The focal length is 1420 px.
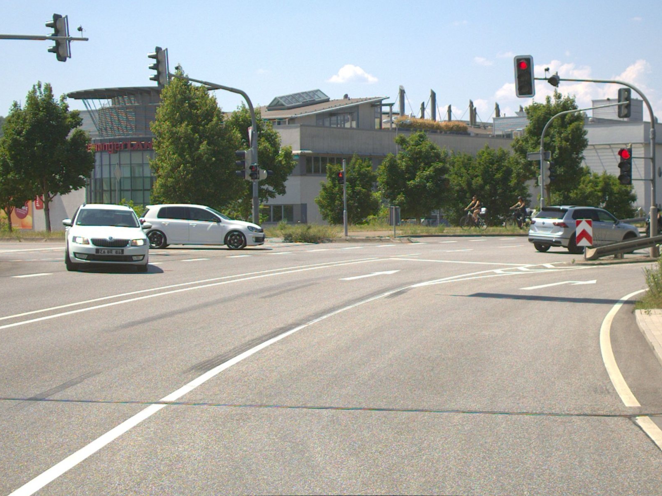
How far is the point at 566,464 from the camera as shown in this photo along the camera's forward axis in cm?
896

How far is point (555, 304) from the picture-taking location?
82.9 ft

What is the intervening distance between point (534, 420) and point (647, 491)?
2927mm

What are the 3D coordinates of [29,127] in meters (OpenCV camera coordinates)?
(-15.91, -6.34, 75.06)

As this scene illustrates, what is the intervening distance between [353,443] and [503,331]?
30.3ft

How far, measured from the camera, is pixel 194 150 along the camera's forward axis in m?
71.9

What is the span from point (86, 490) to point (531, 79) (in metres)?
40.5

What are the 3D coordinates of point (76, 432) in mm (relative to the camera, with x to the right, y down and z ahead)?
(-1784, 1289, 9978)

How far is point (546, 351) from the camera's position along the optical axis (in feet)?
53.4

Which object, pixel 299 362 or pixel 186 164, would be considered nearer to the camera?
pixel 299 362

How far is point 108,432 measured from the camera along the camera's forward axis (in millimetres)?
9986

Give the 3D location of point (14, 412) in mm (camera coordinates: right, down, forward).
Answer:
(-2436, 1258, 10955)

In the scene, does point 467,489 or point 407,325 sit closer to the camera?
point 467,489

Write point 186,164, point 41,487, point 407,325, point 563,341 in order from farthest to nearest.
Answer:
point 186,164 > point 407,325 > point 563,341 > point 41,487

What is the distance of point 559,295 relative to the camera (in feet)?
90.0

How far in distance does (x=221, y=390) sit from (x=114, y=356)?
2.97 metres

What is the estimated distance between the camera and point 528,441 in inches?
389

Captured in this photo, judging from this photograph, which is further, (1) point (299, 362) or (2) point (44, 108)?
(2) point (44, 108)

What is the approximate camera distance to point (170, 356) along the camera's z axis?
15095mm

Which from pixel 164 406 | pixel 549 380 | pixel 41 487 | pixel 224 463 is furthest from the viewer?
pixel 549 380

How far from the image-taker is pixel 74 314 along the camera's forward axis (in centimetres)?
2020

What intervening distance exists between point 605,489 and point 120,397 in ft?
16.4

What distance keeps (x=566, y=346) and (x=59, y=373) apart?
20.7 feet
